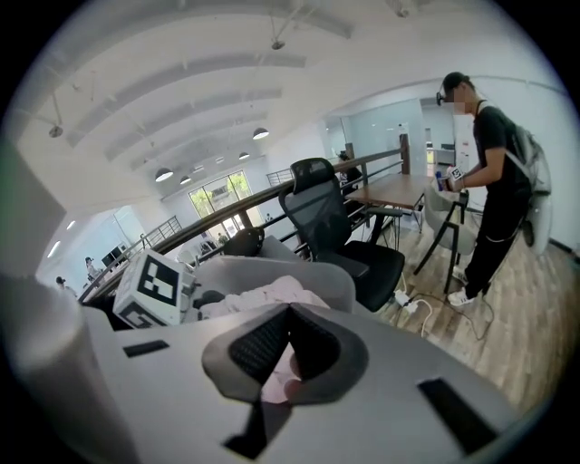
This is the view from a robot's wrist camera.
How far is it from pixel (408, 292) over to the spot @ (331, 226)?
0.92 m
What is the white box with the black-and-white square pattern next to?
It is next to the grey chair or bin-like object that has pale pink material in it.
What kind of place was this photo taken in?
It is a bright, open indoor office space with white walls and a wood-look floor.
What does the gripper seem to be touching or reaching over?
Pale pink, cloth-like material
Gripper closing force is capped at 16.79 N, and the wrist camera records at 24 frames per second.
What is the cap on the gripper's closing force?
16.79 N
